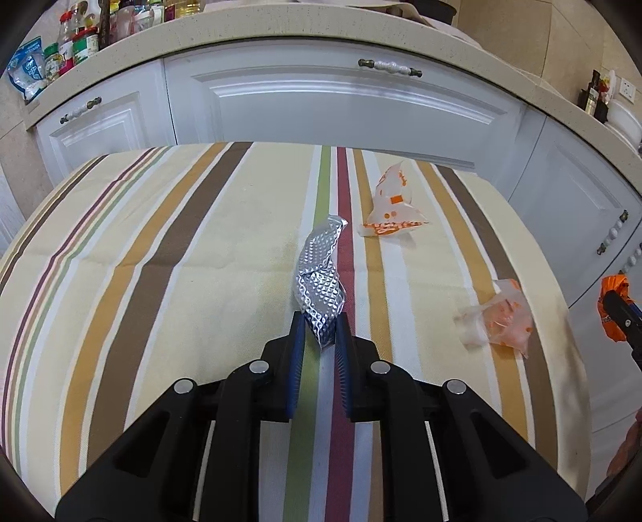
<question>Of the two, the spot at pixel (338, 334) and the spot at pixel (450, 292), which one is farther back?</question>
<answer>The spot at pixel (450, 292)</answer>
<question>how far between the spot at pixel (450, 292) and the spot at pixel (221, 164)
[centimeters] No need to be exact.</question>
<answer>27 centimetres</answer>
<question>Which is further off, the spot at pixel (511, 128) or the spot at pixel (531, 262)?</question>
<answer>The spot at pixel (511, 128)</answer>
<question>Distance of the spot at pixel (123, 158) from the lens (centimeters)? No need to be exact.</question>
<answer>29 centimetres</answer>
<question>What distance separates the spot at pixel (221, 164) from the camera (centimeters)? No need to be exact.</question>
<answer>26 centimetres</answer>
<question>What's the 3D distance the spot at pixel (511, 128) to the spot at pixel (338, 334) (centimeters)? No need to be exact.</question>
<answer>69 centimetres</answer>
